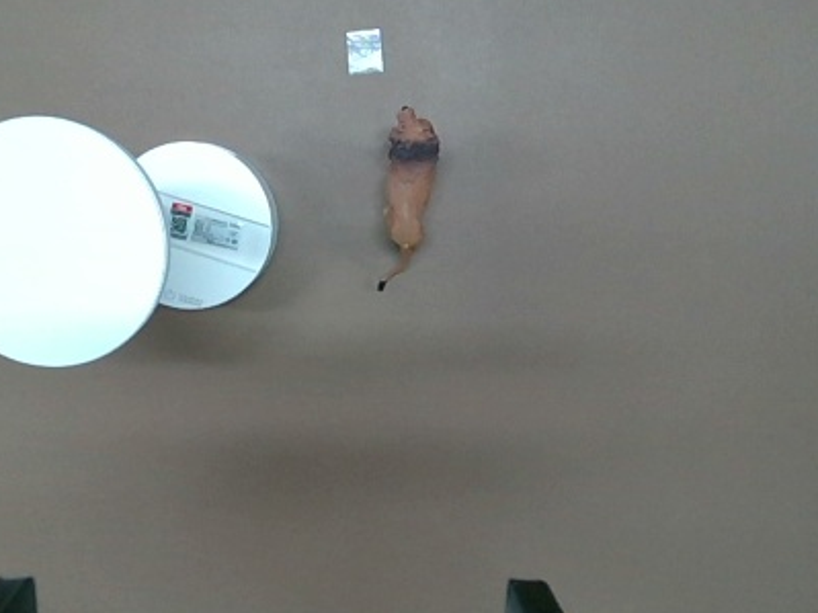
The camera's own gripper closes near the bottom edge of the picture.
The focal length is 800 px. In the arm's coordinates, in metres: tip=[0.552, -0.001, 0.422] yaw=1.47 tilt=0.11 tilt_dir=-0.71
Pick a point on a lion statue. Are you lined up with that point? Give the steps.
Lion statue: pixel (413, 195)
Spot straight below the gripper: (346, 280)
Offset right in the image ≈ 0.047 m
Offset up in the image ≈ 0.063 m
Image right, in the arm's axes = (cos(yaw), sin(yaw)) = (cos(1.47), sin(1.47)) = (0.101, 0.995)
Image up, in the arm's axes = (-sin(yaw), cos(yaw)) = (-0.995, 0.101)
Move = offset right * image right + offset up * image up = 0.047 * (0.101, 0.995) + 0.063 * (-0.995, 0.101) = (-0.058, 0.053) m
Goal = tip + move = (0.552, -0.001) + (-0.058, 0.053) = (0.494, 0.052) m
Length of the move = sqrt((-0.058)^2 + 0.053^2) = 0.079 m
Lined up (within 0.02 m)? 0.079 >= 0.02, so no
